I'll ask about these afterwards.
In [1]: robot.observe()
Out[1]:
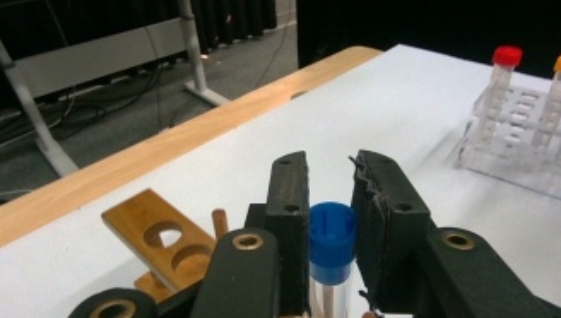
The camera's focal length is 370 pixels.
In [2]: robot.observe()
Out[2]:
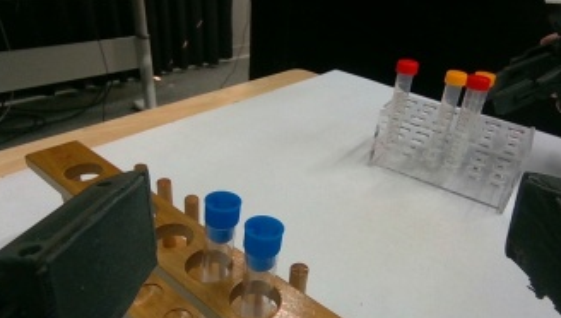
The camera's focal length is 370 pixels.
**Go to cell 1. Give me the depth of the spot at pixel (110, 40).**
approx. 160.9cm

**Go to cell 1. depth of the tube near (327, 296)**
approx. 9.9cm

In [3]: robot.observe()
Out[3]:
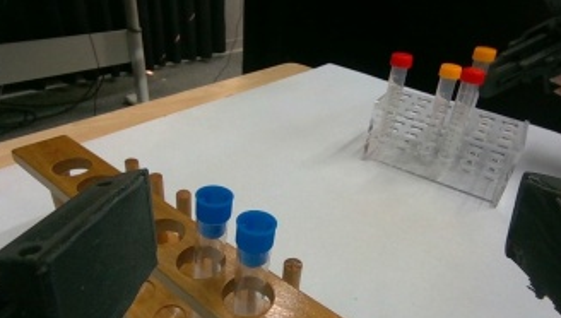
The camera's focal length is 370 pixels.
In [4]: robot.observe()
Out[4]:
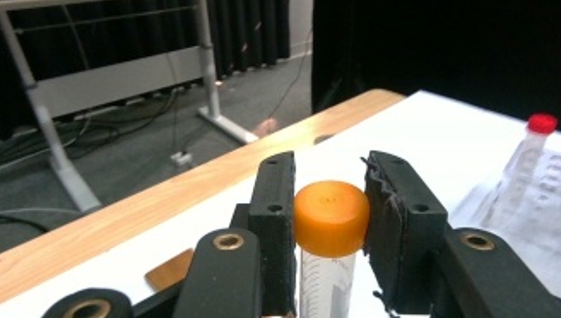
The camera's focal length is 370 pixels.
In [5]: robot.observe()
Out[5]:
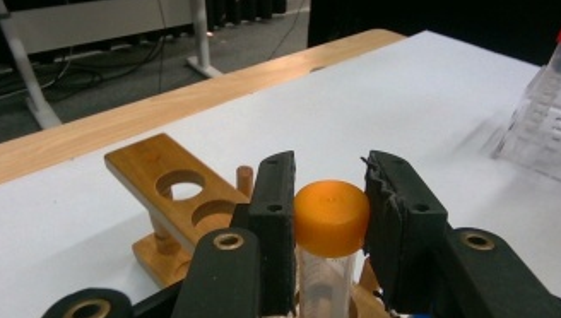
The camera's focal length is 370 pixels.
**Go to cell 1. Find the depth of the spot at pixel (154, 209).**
approx. 23.7cm

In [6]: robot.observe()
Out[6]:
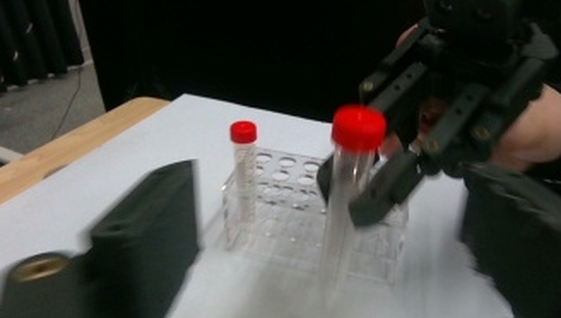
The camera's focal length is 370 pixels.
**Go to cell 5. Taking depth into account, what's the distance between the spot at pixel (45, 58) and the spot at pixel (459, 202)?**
approx. 211.7cm

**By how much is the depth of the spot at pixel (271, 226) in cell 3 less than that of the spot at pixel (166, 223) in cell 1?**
8.0cm

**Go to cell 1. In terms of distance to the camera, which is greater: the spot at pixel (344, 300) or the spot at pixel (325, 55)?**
the spot at pixel (325, 55)

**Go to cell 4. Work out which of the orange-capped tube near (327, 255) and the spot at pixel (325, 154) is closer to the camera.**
the orange-capped tube near (327, 255)

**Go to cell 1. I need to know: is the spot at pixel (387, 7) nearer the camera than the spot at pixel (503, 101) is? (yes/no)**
no

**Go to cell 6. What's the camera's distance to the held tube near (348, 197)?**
approx. 16.8cm

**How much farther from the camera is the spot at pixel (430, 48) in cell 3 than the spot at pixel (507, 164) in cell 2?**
77.2cm

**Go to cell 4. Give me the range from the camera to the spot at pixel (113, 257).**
approx. 36.3cm

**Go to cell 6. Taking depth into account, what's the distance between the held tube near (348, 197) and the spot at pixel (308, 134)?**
approx. 38.5cm

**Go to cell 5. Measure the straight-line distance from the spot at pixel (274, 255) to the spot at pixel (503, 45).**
approx. 121.3cm

